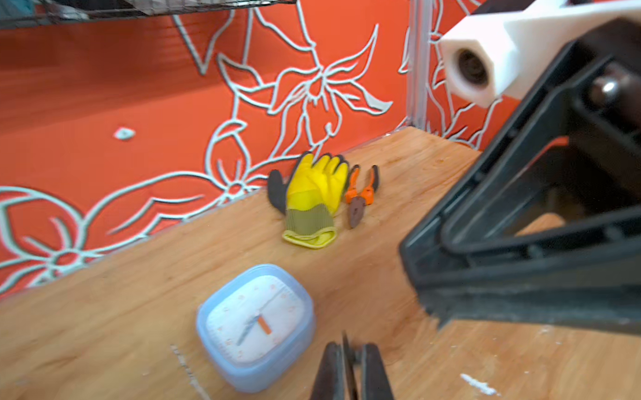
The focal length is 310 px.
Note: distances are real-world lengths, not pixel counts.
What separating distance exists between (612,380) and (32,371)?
20.40 inches

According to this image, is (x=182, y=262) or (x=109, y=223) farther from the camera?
(x=109, y=223)

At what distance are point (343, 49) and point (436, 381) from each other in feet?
1.76

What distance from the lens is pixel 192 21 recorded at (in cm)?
43.8

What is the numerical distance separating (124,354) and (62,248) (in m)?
0.21

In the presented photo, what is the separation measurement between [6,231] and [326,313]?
390mm

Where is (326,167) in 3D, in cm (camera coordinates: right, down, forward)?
(1.5, -5.5, 54.5)

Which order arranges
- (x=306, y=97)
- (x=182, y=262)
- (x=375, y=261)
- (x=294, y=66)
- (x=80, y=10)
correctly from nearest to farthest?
1. (x=80, y=10)
2. (x=375, y=261)
3. (x=182, y=262)
4. (x=294, y=66)
5. (x=306, y=97)

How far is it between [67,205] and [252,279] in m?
0.28

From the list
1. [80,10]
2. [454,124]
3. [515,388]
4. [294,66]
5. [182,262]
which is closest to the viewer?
[515,388]

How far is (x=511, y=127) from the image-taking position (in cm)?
9.5

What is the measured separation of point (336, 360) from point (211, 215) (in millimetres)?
453

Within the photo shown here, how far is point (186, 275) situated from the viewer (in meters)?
0.41

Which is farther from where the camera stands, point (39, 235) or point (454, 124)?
point (454, 124)

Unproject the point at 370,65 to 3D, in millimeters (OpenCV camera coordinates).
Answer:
(109, -269, 639)

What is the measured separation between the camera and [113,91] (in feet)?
1.39

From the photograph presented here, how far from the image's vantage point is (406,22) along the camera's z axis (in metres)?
0.66

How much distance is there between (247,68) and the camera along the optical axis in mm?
503

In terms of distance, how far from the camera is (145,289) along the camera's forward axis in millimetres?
400

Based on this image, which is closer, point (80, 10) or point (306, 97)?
point (80, 10)

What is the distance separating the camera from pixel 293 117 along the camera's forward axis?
1.905 ft

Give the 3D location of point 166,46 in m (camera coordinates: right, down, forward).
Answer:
(-0.201, -0.193, 0.434)

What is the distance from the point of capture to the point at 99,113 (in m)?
0.42
